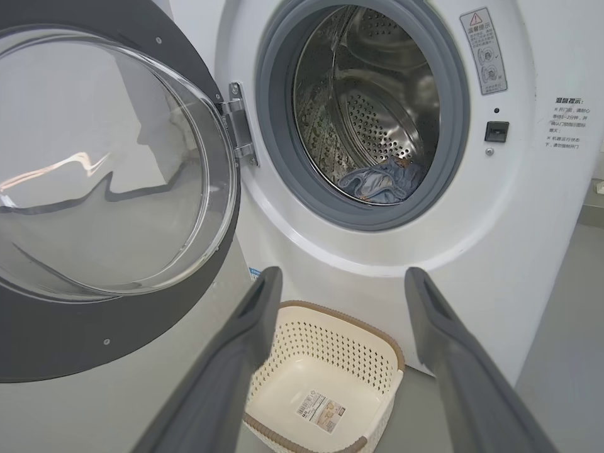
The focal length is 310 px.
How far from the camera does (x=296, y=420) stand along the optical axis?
512 mm

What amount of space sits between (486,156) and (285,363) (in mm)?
506

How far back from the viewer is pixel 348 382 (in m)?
0.553

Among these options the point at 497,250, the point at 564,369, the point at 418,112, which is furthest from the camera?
the point at 418,112

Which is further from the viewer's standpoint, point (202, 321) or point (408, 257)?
point (202, 321)

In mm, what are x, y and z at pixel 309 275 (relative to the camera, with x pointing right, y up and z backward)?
(15, -93, -586)

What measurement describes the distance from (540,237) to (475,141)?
0.122 meters

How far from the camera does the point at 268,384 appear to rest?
580 mm

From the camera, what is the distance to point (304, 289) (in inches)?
24.45

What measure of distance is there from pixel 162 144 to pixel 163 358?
0.477 meters

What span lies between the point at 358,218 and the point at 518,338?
0.269 metres

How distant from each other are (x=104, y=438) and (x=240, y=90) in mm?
629

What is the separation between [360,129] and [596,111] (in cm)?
53.1

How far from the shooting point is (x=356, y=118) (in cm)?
72.8

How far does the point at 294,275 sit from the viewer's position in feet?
2.030

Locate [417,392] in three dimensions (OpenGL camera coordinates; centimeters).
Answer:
(19.7, -28.6, -51.1)

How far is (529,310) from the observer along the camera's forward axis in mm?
343

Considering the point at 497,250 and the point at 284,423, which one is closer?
the point at 497,250

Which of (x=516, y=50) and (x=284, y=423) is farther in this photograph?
(x=284, y=423)

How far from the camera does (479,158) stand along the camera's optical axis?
31.9 cm

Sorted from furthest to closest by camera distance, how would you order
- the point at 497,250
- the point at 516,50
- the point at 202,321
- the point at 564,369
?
the point at 202,321 → the point at 564,369 → the point at 497,250 → the point at 516,50

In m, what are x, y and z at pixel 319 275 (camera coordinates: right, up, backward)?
(0.032, -0.091, -0.568)

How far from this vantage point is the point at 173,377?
0.637m
